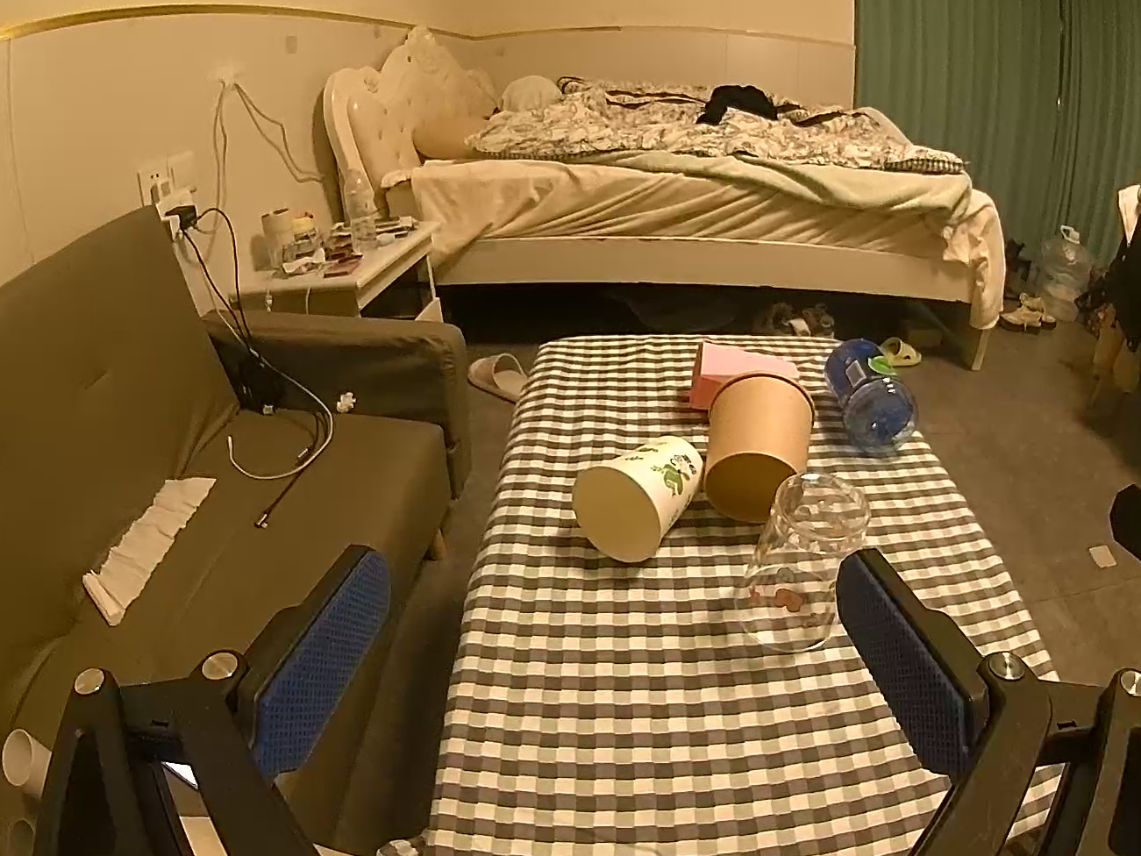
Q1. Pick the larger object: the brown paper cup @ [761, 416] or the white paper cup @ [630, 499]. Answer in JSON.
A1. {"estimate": "brown paper cup"}

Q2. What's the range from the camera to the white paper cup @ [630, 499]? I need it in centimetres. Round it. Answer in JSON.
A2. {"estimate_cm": 34}

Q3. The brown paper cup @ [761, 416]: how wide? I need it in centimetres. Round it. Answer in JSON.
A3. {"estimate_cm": 7}

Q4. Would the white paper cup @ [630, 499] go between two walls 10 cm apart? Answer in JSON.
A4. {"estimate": true}

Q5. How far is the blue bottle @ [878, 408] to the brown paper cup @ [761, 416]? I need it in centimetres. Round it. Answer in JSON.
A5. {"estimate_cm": 14}

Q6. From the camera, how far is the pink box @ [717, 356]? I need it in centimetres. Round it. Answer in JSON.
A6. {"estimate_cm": 49}

